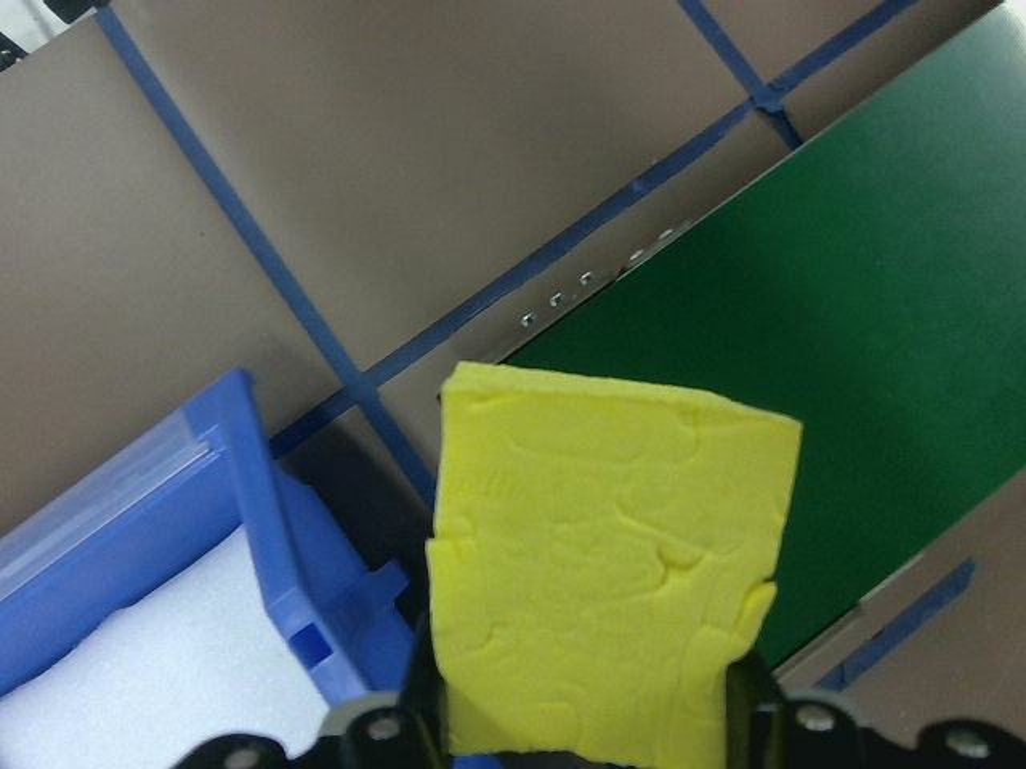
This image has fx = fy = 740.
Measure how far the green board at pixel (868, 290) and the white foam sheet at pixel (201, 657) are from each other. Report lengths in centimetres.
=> 30.3 cm.
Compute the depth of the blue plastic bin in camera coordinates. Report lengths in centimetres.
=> 28.1 cm.
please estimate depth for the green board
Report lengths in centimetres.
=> 28.2 cm.
